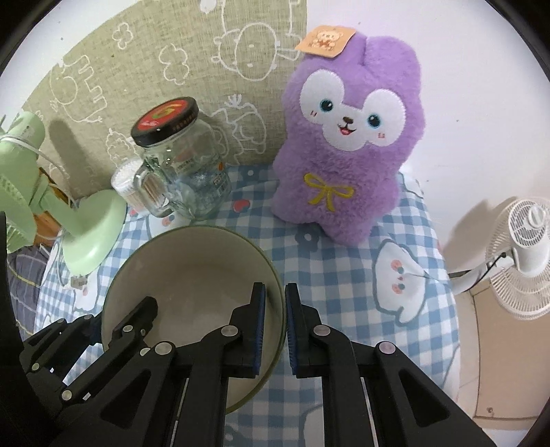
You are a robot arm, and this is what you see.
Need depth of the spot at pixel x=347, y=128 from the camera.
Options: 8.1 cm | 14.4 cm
14.4 cm

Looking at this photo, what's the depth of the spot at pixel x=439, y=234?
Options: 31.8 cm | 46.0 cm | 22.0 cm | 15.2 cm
46.0 cm

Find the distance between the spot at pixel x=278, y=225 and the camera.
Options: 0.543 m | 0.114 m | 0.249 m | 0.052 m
0.249 m

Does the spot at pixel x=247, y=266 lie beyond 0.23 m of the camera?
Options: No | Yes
No

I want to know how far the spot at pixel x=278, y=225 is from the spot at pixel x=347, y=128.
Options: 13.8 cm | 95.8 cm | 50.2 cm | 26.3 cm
13.8 cm

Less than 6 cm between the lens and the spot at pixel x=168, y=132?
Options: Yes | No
No

